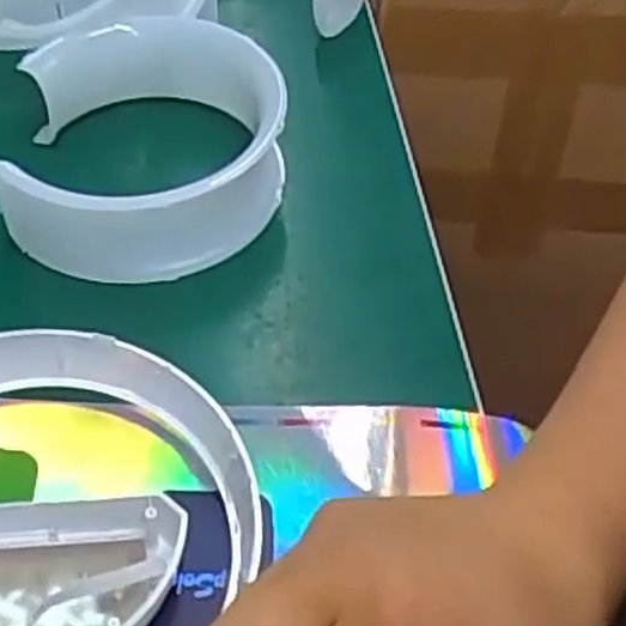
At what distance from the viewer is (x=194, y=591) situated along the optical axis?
0.349 meters

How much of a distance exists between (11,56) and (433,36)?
0.266 metres

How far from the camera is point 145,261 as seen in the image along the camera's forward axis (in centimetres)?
43.6

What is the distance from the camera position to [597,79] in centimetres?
63.5

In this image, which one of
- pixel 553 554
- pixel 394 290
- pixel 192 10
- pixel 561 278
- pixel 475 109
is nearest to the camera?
pixel 553 554

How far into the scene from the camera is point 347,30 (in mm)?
575

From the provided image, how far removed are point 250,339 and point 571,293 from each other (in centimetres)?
39.4

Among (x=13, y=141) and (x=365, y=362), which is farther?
(x=13, y=141)

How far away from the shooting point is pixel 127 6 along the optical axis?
1.589 feet

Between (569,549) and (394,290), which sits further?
(394,290)

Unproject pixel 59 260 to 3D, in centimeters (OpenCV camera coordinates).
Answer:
(-12.1, -2.5, 44.3)

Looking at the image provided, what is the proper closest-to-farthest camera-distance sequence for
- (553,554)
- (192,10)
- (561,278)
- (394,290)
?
(553,554) → (394,290) → (192,10) → (561,278)

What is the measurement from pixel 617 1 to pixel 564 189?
0.140m

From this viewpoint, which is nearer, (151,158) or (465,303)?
(151,158)

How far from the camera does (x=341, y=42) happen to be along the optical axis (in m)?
0.574

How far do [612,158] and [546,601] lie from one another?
0.460 m

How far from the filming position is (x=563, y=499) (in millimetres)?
296

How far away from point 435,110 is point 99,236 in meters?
0.309

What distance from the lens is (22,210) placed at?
0.429 meters

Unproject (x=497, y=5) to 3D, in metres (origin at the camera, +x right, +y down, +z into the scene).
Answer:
(0.113, -0.191, 0.604)

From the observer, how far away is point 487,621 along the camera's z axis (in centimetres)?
26.5

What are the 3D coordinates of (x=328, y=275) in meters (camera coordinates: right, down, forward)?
(0.006, -0.018, 0.456)

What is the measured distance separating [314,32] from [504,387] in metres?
0.348
